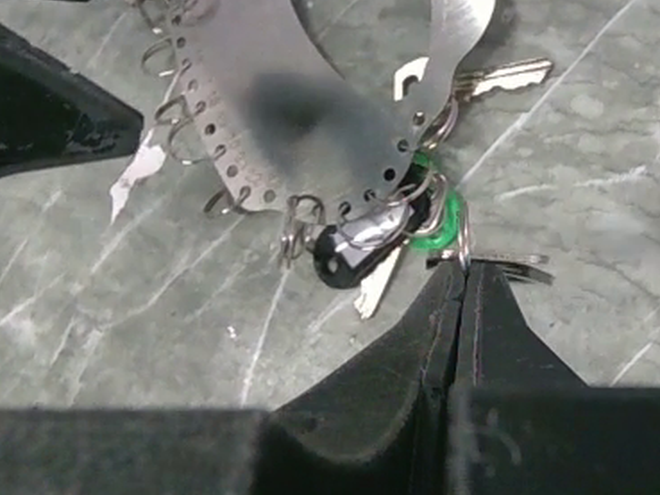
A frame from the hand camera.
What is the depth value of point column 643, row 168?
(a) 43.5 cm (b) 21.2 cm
(b)
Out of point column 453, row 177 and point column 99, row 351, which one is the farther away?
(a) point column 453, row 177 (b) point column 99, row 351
(b)
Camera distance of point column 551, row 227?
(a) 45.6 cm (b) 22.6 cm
(b)
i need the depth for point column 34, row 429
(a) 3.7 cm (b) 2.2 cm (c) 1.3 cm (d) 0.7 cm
(a)
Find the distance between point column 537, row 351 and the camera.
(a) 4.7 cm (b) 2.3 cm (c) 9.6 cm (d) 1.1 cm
(c)
